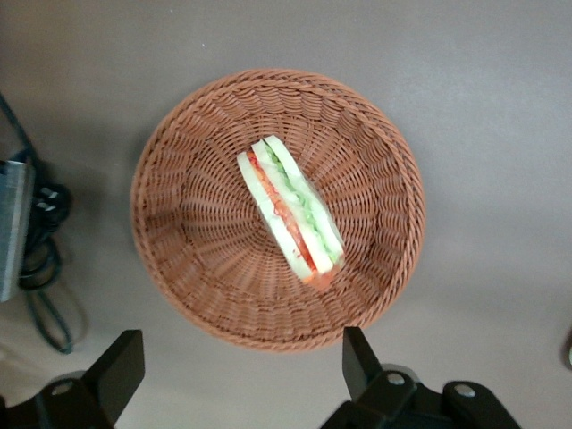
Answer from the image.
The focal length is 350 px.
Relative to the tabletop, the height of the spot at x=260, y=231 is 1.7 cm.
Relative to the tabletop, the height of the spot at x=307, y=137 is 1.6 cm.
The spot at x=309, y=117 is 1.6 cm above the tabletop.
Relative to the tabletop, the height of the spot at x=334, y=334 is 5.6 cm.
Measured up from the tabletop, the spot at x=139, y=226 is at 5.4 cm.
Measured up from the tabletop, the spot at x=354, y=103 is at 5.3 cm.
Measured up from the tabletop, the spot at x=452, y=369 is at 0.0 cm.
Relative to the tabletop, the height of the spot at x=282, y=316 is 2.5 cm.
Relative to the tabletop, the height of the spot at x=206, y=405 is 0.0 cm.
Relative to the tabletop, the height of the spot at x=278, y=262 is 1.6 cm.
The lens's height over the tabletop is 38.2 cm.
